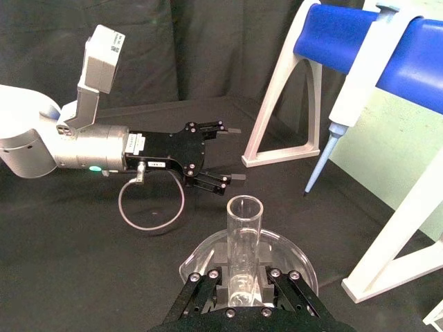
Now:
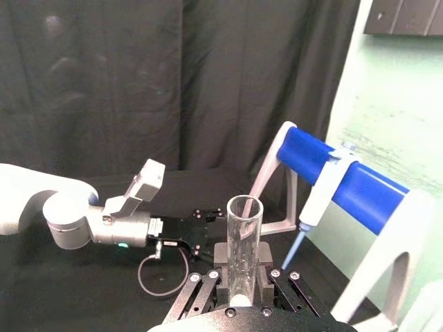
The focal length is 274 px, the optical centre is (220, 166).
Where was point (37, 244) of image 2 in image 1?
[9, 182]
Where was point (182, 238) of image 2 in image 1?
[171, 157]
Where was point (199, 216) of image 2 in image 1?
[193, 130]
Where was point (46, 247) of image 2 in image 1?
[19, 185]
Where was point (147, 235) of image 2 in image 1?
[124, 153]
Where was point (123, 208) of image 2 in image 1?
[79, 111]
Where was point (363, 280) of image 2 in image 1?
[431, 189]
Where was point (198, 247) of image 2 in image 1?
[192, 166]
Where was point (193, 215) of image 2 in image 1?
[186, 129]
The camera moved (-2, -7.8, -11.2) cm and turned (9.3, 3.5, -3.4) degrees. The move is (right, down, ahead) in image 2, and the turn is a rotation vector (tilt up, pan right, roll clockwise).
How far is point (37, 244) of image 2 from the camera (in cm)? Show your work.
In image 1: (9, 182)
Lens distortion: small
Without the rotation = (9, 182) rotated by (-9.3, -3.5, 3.4) degrees = (-26, 215)
Disparity in x = -26 - 37 = -63 px
Pixels from centre = -26 - 220 = -246 px
Depth = (focal length · move right - pixels from centre · move ahead) / disparity = (274 · (-2) - (-246) · (-11.2)) / (-63) = (-548 - 2755.2) / (-63) = -3303.2 / (-63) = 52.4 cm
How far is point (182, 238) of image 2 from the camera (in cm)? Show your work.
In image 1: (171, 157)
Lens distortion: small
Without the rotation = (171, 157) rotated by (-9.3, -3.5, 3.4) degrees = (152, 198)
Disparity in y = 198 - 238 = -40 px
Pixels from centre = 198 - 166 = 32 px
Depth = (focal length · move down - pixels from centre · move ahead) / disparity = (274 · (-7.8) - 32 · (-11.2)) / (-40) = (-2137.2 - (-358.4)) / (-40) = -1778.8 / (-40) = 44.5 cm
